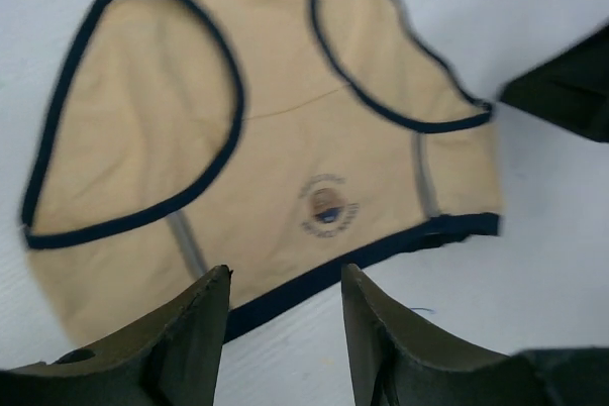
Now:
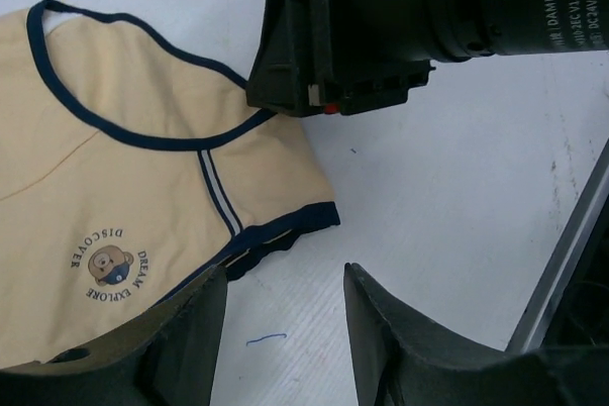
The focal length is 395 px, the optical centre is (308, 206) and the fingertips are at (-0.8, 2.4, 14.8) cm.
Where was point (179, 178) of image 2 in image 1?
[396, 150]
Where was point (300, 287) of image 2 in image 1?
[457, 277]
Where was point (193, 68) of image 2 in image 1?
[423, 57]
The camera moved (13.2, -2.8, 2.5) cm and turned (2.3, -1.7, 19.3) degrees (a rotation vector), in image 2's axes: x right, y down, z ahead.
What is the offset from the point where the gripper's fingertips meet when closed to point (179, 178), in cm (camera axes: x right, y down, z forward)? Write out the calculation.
In image 1: (396, 150)
Lens distortion: small
With the camera's turn undone = (396, 150) rotated by (-2.3, 1.7, -19.3) degrees = (387, 138)
Shift in x = 387 - 179 = 208 px
Pixels from centre = 387 - 308 = 79 px
Depth = (focal length * move right - pixels from centre * move ahead) / shift = (395 * 13.2 - 79 * 2.5) / 208 = (5214 - 197.5) / 208 = 5016.5 / 208 = 24.1 cm
Right of the camera = (x - centre x) * depth / focal length = (179 - 308) * 24.1 / 395 = -7.9 cm
Down from the camera = (y - centre y) * depth / focal length = (178 - 206) * 24.1 / 395 = -1.7 cm
From the fingertips = (right, down, depth) - fingertips = (-7.9, -1.7, 24.1) - (-0.8, 2.4, 14.8) = (-7.1, -4.1, 9.3) cm
Between the fingers? no
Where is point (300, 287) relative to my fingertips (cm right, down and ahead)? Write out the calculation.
In image 1: (457, 277)
Lens distortion: small
With the camera's turn undone = (457, 277) rotated by (-2.3, 1.7, -19.3) degrees = (489, 238)
Shift in x = 489 - 300 = 189 px
Pixels from centre = 489 - 308 = 181 px
Depth = (focal length * move right - pixels from centre * move ahead) / shift = (395 * 13.2 - 181 * 2.5) / 189 = (5214 - 452.5) / 189 = 4761.5 / 189 = 25.2 cm
Right of the camera = (x - centre x) * depth / focal length = (300 - 308) * 25.2 / 395 = -0.5 cm
Down from the camera = (y - centre y) * depth / focal length = (287 - 206) * 25.2 / 395 = 5.2 cm
From the fingertips = (right, down, depth) - fingertips = (-0.5, 5.2, 25.2) - (-0.8, 2.4, 14.8) = (0.3, 2.8, 10.4) cm
Between the fingers? no
